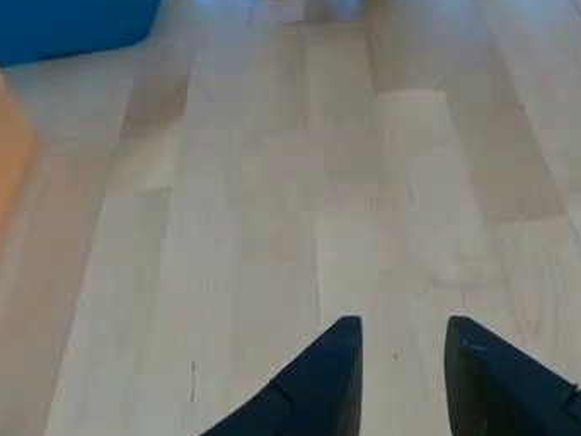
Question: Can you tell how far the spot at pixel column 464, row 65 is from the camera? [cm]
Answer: 39.1 centimeters

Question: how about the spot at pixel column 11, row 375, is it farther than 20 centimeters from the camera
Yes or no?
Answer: Yes

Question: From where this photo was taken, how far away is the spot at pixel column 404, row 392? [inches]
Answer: 9.8 inches

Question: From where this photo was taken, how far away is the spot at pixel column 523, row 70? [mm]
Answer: 374 millimeters

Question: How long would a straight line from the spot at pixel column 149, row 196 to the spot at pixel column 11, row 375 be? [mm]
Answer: 132 millimeters

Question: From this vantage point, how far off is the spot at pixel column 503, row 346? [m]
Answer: 0.086 meters

